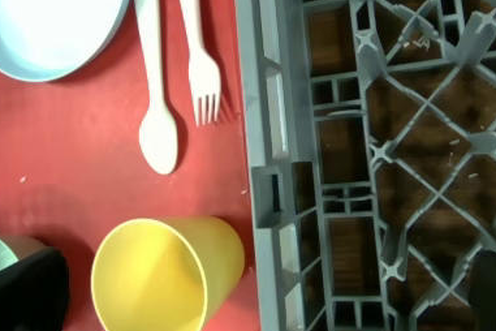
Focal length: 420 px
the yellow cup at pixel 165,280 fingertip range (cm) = 23.1
